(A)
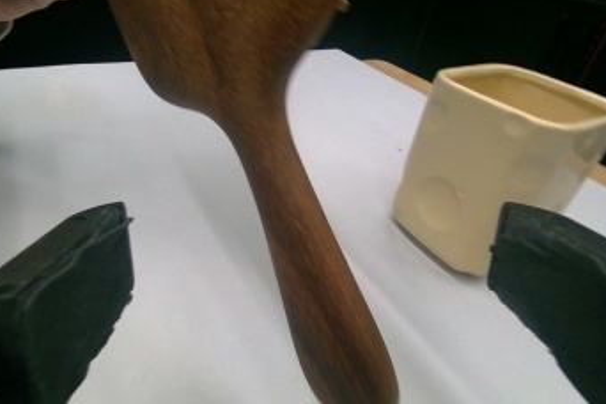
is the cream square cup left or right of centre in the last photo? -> right
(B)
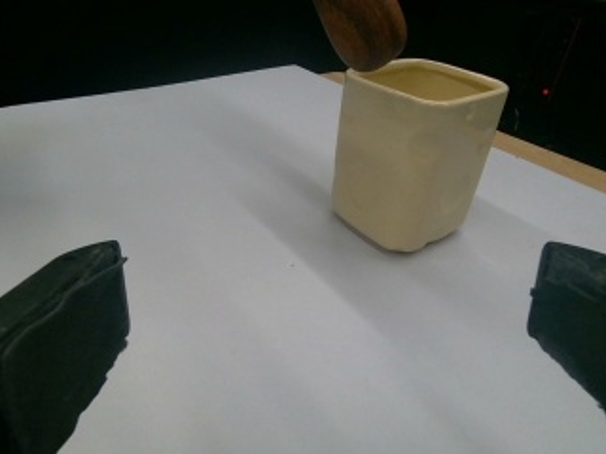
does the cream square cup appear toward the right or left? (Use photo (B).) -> right
